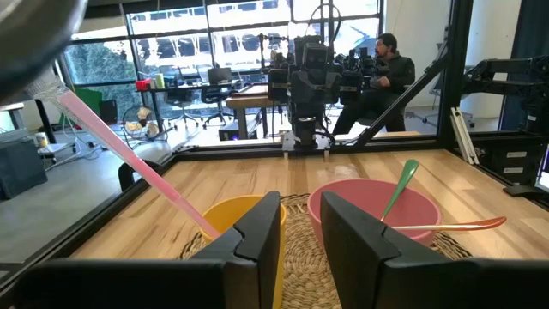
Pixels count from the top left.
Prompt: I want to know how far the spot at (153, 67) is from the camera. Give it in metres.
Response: Approximately 4.499 metres

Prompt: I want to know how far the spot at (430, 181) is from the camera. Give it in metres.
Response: Approximately 0.566 metres

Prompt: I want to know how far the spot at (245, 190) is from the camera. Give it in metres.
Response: Approximately 0.585 metres

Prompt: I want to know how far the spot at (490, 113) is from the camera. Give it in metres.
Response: Approximately 3.908 metres

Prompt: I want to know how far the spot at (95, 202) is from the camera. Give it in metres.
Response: Approximately 2.543 metres

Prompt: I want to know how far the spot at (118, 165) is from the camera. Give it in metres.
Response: Approximately 3.515 metres

